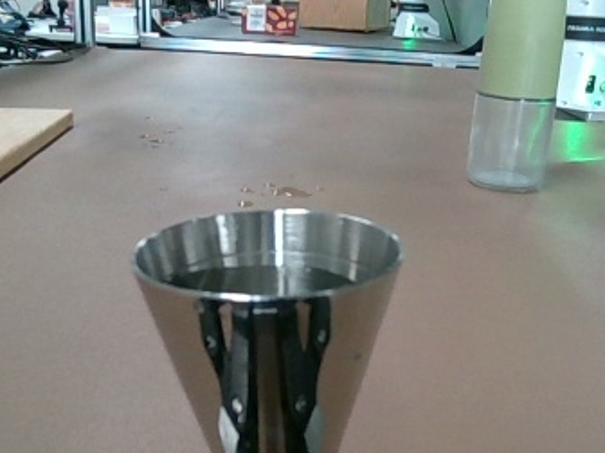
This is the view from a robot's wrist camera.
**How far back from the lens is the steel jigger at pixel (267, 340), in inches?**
That's 4.1 inches.

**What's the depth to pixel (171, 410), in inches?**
It's about 10.7 inches away.

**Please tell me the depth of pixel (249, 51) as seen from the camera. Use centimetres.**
Close to 238.8 centimetres.

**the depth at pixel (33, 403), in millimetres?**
It's 273 millimetres away.

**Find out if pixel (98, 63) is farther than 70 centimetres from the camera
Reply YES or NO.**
YES

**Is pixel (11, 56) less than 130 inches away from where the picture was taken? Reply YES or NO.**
YES

